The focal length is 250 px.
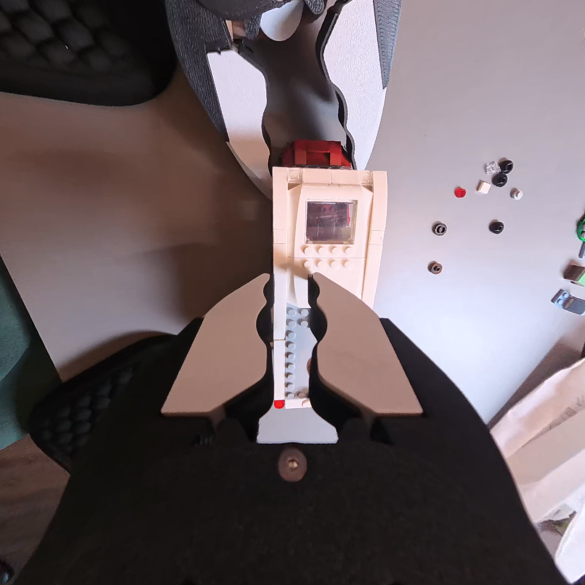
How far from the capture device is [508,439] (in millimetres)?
299

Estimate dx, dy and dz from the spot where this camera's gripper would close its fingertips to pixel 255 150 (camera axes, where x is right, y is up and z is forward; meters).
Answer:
(-0.023, 0.082, 0.012)

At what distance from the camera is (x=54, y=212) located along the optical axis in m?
0.19

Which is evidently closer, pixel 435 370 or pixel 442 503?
pixel 442 503

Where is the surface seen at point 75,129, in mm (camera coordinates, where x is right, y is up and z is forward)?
(-157, 118, 177)

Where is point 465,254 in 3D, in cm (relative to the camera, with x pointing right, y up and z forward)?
(16.8, 3.7, 23.9)

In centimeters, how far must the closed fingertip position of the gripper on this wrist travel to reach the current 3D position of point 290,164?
8.1

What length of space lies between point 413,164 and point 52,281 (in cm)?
32.0

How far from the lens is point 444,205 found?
22.2cm

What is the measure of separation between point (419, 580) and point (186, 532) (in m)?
0.04

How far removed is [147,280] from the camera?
0.21 meters

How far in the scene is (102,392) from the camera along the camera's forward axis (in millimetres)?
220

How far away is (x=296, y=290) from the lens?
148 millimetres

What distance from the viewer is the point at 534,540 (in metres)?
0.04

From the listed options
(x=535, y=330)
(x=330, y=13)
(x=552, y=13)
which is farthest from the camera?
(x=535, y=330)

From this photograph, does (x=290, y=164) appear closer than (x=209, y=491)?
No

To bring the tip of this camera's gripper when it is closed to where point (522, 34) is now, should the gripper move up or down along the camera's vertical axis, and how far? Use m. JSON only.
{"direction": "up", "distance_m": 0.189}

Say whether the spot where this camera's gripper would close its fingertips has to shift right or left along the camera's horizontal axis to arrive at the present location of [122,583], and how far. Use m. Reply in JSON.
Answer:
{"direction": "left", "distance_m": 0.025}

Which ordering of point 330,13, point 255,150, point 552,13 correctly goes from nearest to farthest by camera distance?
1. point 330,13
2. point 255,150
3. point 552,13

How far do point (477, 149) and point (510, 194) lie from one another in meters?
0.05

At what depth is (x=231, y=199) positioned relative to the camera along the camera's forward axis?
7.98 inches

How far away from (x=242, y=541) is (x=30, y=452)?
66.49 inches

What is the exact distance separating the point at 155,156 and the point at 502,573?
250mm

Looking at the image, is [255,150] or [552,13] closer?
[255,150]

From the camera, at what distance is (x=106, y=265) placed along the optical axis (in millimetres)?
207

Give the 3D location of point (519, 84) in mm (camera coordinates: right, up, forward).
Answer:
(184, 168, 198)
